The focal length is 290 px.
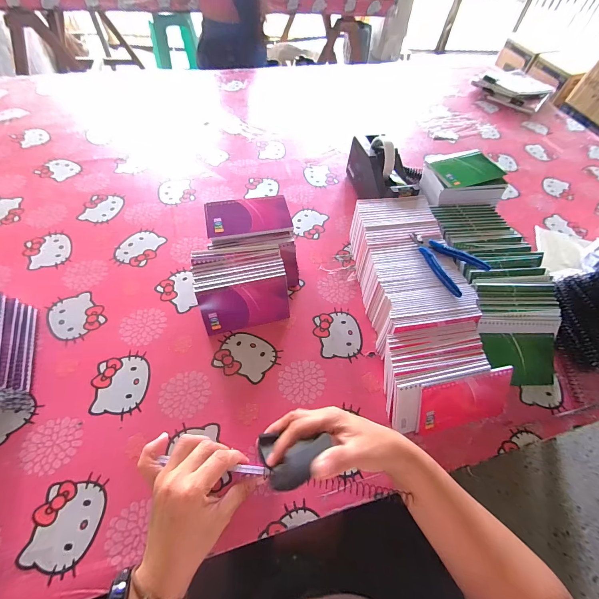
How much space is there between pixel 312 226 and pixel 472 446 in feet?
1.467

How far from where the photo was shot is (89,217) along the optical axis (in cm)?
55.8

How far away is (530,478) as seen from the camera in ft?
3.668

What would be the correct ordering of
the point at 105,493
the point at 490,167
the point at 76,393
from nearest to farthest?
the point at 105,493 < the point at 76,393 < the point at 490,167

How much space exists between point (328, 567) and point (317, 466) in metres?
0.362

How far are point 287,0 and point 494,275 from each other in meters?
1.808

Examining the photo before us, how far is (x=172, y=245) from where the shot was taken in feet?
1.763

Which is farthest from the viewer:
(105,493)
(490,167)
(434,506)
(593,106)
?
(593,106)

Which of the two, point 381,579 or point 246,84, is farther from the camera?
point 246,84

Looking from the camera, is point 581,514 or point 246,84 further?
point 581,514

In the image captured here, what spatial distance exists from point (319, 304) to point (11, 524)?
0.454 meters

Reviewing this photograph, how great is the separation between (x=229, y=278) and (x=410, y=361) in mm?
271

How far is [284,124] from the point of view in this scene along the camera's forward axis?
790 millimetres

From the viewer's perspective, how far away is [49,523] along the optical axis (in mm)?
320

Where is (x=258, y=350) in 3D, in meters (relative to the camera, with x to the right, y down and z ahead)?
(-0.062, 0.078, 0.440)

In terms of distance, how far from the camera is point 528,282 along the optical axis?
453 mm

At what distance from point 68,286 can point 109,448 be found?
276mm

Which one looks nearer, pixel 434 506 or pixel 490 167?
pixel 434 506

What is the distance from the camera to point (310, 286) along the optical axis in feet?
1.665

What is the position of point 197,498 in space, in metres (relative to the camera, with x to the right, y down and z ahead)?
(-0.087, 0.171, 0.251)

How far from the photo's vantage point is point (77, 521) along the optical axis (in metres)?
0.323

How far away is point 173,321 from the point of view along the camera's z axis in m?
0.457

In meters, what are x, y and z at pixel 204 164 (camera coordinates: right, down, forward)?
(-0.218, -0.310, 0.671)
